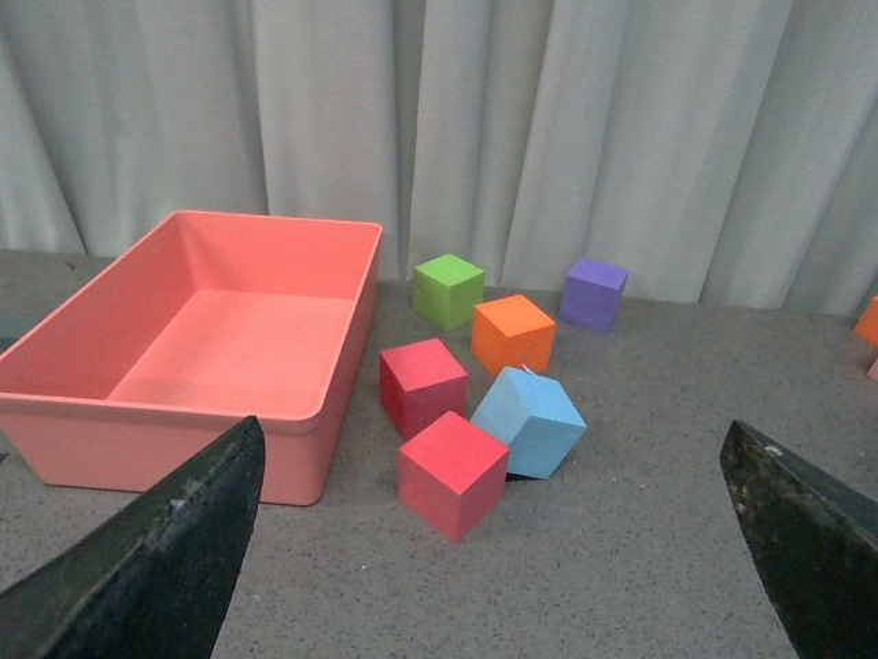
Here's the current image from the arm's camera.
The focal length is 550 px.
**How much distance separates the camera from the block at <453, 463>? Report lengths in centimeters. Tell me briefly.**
The block at <453, 463> appears at a camera distance of 39.2 cm.

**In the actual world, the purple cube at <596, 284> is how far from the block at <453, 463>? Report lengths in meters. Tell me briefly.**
From the purple cube at <596, 284> to the block at <453, 463> it is 0.326 m.

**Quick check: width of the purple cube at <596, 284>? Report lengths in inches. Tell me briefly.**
The purple cube at <596, 284> measures 2.6 in across.

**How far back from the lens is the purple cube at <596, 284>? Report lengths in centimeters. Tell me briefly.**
Along the camera's viewing axis, the purple cube at <596, 284> is 62.6 cm out.

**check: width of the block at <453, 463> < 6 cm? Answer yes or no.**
no

